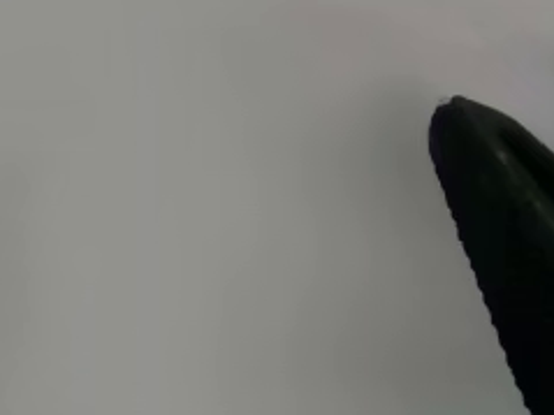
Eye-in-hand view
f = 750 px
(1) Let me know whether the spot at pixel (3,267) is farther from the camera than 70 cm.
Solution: No.
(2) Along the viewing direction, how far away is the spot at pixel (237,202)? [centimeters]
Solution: 30.8 cm.
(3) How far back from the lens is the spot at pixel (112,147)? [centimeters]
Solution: 31.7 cm.
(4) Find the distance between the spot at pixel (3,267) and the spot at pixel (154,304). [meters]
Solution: 0.058 m.
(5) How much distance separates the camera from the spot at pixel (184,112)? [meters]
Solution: 0.340 m.
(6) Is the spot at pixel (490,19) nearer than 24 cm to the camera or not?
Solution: No.
